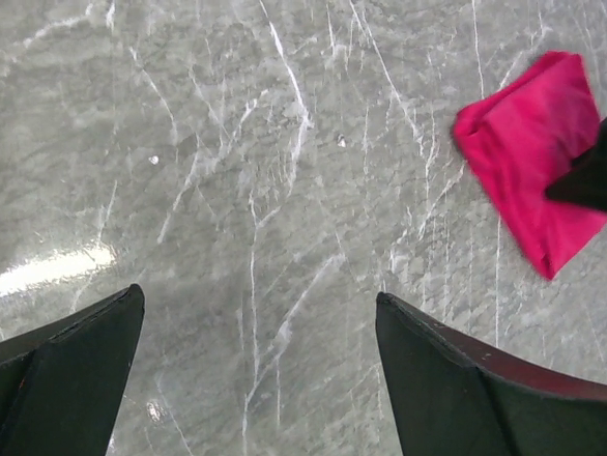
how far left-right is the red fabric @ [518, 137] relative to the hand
right 28.1 cm
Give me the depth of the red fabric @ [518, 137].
45.9 cm
